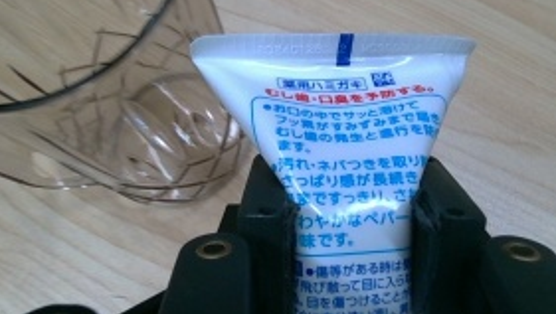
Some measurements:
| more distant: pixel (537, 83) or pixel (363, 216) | pixel (537, 83) |
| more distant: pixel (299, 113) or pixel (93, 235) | pixel (93, 235) |
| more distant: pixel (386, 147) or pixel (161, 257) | pixel (161, 257) |
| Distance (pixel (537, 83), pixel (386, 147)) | 14.2 centimetres |
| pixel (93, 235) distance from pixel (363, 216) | 14.8 centimetres |
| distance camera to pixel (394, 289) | 8.2 centimetres |
